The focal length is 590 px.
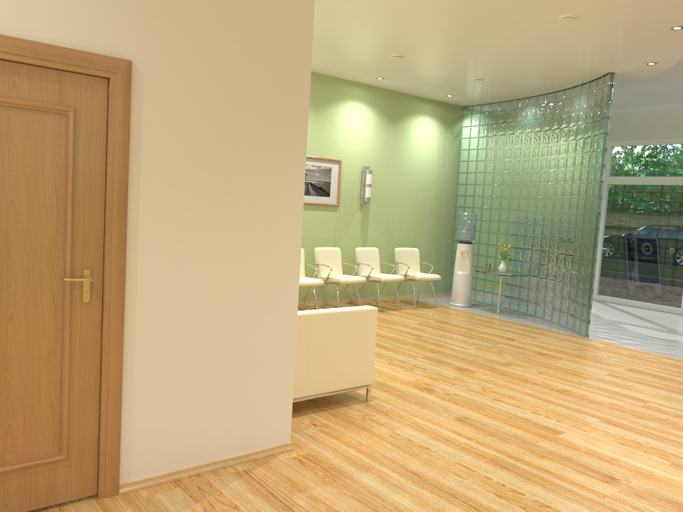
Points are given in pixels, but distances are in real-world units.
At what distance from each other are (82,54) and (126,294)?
1.12 metres

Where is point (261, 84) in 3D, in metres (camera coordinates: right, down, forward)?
(-0.44, -0.94, 3.23)

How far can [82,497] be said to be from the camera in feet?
9.40

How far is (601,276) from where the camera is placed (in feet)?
36.7

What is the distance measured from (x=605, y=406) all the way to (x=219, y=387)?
329cm

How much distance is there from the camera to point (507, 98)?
9368mm

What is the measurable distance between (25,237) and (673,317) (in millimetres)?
9937

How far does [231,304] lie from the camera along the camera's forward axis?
10.7ft

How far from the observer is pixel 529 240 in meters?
9.13

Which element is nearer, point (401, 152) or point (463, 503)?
point (463, 503)

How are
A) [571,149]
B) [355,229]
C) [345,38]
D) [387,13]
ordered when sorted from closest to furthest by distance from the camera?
1. [387,13]
2. [345,38]
3. [571,149]
4. [355,229]

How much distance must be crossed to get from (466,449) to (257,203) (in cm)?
205

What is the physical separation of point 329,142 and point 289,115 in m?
5.34

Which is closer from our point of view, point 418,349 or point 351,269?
point 418,349

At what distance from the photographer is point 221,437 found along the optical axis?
10.8 ft

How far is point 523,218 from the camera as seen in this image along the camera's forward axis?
9.26 m

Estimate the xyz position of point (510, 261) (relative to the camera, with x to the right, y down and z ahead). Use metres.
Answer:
(2.71, 0.08, 9.49)

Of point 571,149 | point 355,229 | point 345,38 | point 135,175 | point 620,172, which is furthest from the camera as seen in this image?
point 620,172

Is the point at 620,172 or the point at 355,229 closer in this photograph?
the point at 355,229

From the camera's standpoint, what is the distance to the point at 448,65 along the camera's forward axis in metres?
7.50

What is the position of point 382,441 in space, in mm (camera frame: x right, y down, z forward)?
(266, 1201, 3839)

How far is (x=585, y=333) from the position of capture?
764 centimetres

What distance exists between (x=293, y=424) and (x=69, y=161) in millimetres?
2267
